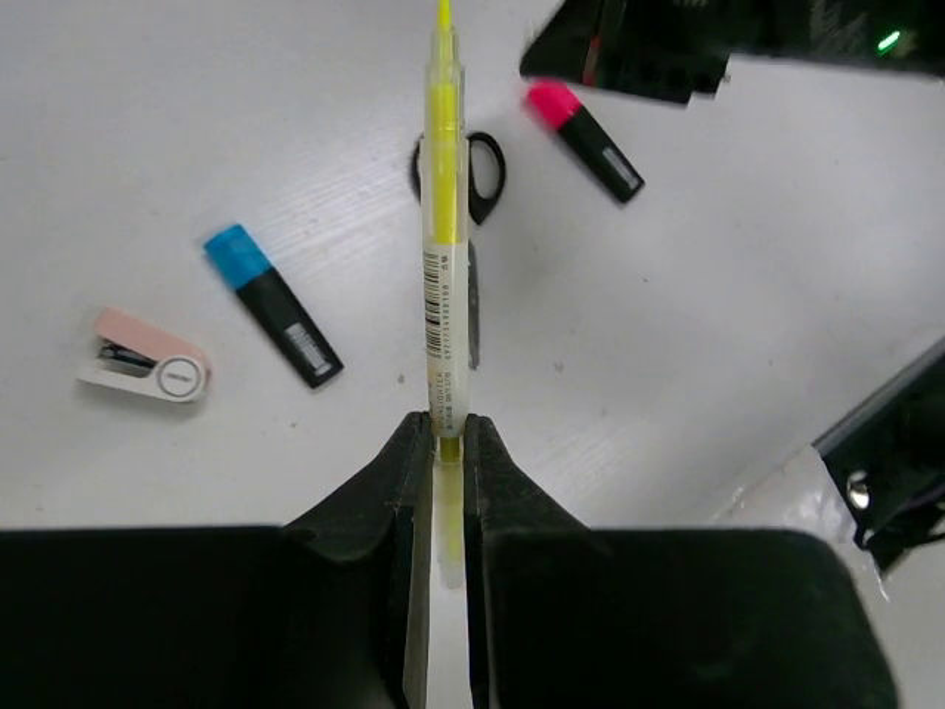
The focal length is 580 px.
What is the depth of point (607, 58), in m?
0.250
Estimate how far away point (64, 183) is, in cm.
32.2
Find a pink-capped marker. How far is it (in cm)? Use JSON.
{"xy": [552, 99], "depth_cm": 39.4}
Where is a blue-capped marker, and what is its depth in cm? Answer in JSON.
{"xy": [247, 272], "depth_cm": 33.1}
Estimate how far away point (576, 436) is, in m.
0.398
